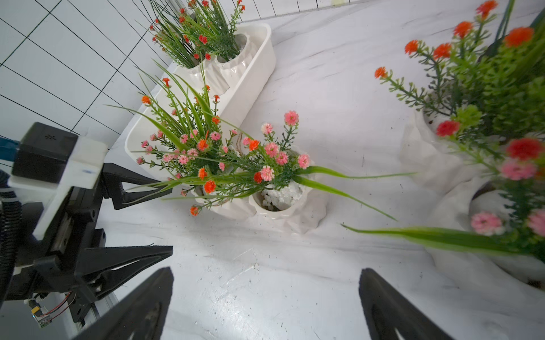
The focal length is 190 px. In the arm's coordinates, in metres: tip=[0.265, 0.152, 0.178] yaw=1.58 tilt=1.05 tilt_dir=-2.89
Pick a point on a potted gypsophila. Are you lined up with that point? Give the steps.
Potted gypsophila: at (489, 79)
Where the gripper would land if lowered straight down: (319, 286)
Offset right in the picture ≈ 0.136 m
Offset up in the picture ≈ 0.096 m
Picture right, in the arm's axes = (cos(yaw), sin(yaw)) = (cos(1.58), sin(1.58)) = (-0.009, 1.000)
Picture up, in the arm's axes = (-sin(yaw), cos(yaw)) = (-1.000, -0.009)
Move = offset right · picture right + offset up · picture up = 0.136 · (-0.009, 1.000) + 0.096 · (-1.000, -0.009) = (-0.097, 0.135) m
Goal = tip + move = (0.265, 0.152) + (-0.097, 0.135) = (0.168, 0.287) m
Distance to move = √((-0.097)² + 0.135²) = 0.166 m
Lined up (within 0.02 m)? 0.166 ≥ 0.02, so no
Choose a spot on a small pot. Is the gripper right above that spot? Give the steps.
Small pot: at (233, 67)
Where the gripper would land if lowered straight down: (319, 286)
Offset right in the picture ≈ -0.103 m
Offset up in the picture ≈ 0.344 m
Picture right, in the arm's axes = (cos(yaw), sin(yaw)) = (cos(1.58), sin(1.58)) = (-0.009, 1.000)
Picture up, in the arm's axes = (-sin(yaw), cos(yaw)) = (-1.000, -0.009)
Move = offset right · picture right + offset up · picture up = -0.103 · (-0.009, 1.000) + 0.344 · (-1.000, -0.009) = (-0.343, -0.106) m
Goal = tip + move = (0.265, 0.152) + (-0.343, -0.106) = (-0.078, 0.046) m
Distance to move = √((-0.343)² + (-0.106)²) = 0.359 m
Lined up (within 0.02 m)? 0.359 ≥ 0.02, so no
